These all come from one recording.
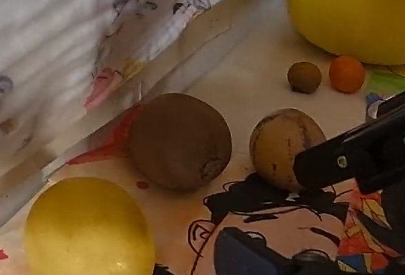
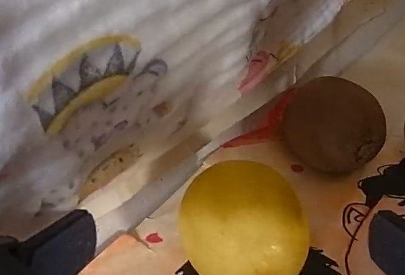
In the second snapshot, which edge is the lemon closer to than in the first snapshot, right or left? right
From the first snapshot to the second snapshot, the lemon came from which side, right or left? left
